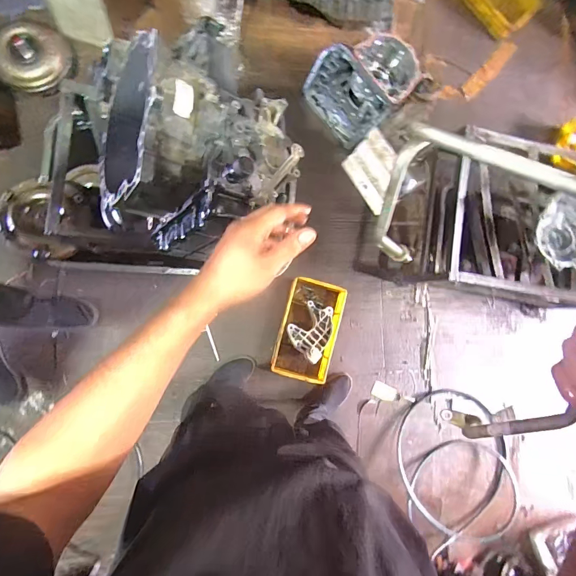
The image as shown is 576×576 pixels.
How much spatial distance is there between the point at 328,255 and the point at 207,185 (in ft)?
2.690

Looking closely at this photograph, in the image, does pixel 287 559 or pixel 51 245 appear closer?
pixel 287 559

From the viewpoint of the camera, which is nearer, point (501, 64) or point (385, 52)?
point (385, 52)

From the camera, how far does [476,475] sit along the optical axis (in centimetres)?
132.4

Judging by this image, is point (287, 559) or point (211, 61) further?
point (211, 61)

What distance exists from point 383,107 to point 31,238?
123.3cm

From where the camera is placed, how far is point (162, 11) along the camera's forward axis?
4.429 ft

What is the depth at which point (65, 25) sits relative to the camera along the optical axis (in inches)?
52.36

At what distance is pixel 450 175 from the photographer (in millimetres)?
1321

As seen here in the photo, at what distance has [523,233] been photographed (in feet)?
4.357

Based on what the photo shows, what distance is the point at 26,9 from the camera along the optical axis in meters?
1.381

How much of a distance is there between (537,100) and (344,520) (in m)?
1.946

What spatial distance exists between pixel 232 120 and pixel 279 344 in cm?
75.6

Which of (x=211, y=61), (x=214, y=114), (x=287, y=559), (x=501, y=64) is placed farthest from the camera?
(x=501, y=64)

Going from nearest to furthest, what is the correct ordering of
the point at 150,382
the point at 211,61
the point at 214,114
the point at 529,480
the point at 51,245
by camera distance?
1. the point at 150,382
2. the point at 214,114
3. the point at 211,61
4. the point at 51,245
5. the point at 529,480

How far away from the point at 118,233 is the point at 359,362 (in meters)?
0.920

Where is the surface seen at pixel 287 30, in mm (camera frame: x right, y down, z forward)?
(-3, -998, 1411)

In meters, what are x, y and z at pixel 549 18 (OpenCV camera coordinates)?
(1.100, -1.136, 1.531)

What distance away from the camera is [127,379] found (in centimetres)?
32.6

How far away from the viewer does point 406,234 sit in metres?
1.442

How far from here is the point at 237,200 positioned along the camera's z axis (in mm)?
686

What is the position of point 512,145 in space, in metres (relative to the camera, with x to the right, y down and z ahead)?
(0.744, -0.474, 1.205)

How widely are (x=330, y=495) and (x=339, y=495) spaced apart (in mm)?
11
